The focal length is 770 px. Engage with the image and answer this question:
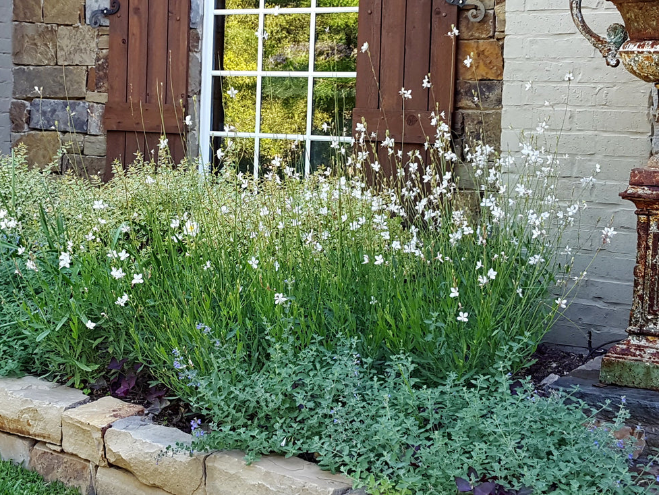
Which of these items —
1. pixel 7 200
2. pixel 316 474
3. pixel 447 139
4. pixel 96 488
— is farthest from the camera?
pixel 7 200

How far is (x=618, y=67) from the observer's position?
3.78 m

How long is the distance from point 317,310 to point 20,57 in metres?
4.30

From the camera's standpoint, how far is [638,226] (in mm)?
2703

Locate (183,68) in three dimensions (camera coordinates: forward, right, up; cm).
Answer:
(529, -100, 123)

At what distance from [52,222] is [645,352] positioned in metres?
2.56

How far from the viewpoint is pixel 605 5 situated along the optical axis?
3748 mm

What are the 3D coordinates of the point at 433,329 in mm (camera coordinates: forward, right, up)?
(2644, 357, -283)

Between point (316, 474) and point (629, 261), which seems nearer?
point (316, 474)

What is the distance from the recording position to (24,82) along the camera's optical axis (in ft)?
19.6

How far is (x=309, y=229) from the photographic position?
10.5ft

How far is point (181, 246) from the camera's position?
3.26 metres

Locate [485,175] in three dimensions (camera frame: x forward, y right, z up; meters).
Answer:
(4.03, 0.82, 0.38)

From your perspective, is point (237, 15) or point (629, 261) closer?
point (629, 261)

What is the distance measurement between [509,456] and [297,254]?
132 centimetres

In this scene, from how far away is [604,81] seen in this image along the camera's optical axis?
3813mm

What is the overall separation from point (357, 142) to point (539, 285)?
190cm

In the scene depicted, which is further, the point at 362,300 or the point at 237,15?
the point at 237,15

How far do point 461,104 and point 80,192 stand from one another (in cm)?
216

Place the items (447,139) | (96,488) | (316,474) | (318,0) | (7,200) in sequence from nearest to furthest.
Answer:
(316,474) → (96,488) → (447,139) → (7,200) → (318,0)

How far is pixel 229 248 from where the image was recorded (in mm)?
3145

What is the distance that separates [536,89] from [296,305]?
2069 millimetres

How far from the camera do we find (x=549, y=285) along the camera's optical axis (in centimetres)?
338
